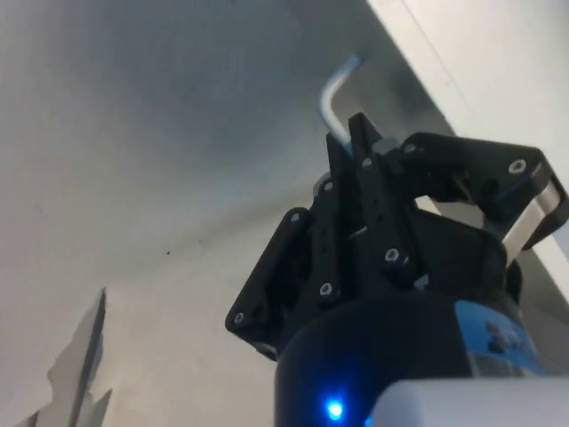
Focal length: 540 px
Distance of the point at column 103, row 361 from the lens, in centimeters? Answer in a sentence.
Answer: In camera coordinates, the point at column 103, row 361 has a depth of 55.9 centimeters.
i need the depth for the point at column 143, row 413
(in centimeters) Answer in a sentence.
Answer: Along the camera's viewing axis, the point at column 143, row 413 is 60.0 centimeters out.
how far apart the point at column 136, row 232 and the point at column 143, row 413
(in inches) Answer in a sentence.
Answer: The distance of the point at column 136, row 232 from the point at column 143, row 413 is about 8.4 inches.
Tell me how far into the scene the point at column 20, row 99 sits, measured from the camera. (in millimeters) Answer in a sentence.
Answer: The point at column 20, row 99 lies at roughly 455 millimeters from the camera.
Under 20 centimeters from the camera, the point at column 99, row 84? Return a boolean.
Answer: False
